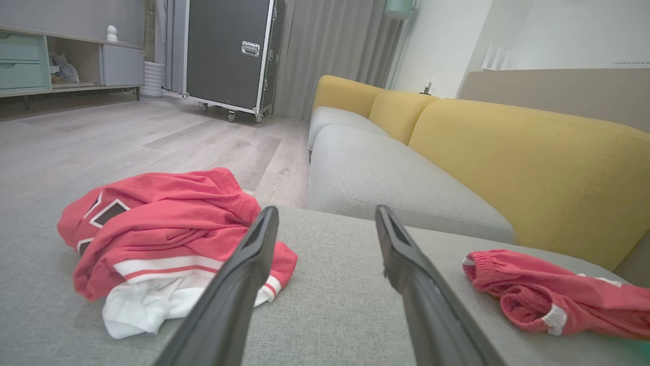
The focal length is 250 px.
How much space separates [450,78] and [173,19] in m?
3.115

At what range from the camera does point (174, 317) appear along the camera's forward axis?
185 millimetres

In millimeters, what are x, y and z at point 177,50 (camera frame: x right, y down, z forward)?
(-1738, -1703, 2858)

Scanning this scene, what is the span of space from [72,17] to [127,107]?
0.747m

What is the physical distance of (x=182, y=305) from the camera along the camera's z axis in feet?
0.627

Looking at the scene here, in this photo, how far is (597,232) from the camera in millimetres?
622

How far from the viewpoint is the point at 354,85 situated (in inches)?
103.03

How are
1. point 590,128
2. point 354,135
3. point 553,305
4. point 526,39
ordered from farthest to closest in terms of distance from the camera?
point 526,39, point 354,135, point 590,128, point 553,305

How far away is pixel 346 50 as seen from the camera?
3.194 metres

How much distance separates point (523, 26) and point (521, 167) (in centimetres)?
145.4

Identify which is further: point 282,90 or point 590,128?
point 282,90

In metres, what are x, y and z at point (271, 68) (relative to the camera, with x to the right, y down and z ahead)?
(-0.579, -1.369, 2.680)

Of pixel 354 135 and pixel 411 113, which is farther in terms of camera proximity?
pixel 411 113

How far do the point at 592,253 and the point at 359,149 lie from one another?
0.776 meters

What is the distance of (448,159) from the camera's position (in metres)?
1.166

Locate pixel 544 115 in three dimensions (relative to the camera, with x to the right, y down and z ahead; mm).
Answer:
(722, -260, 789)

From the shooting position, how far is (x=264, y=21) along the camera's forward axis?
2.095 m

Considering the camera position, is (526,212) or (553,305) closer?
(553,305)

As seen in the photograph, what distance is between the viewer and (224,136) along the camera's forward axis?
1960mm

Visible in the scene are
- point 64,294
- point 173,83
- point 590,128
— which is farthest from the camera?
point 173,83

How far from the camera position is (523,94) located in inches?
47.10

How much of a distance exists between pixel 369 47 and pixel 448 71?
1680mm

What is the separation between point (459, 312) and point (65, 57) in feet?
8.929
